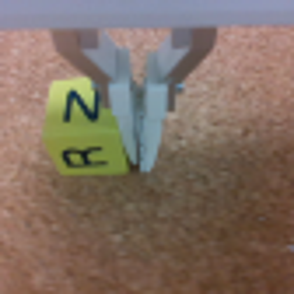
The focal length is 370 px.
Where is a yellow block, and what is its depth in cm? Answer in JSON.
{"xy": [82, 138], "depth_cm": 15.4}
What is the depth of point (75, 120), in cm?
15.6
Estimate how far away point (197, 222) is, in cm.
16.6
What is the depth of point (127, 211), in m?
0.172
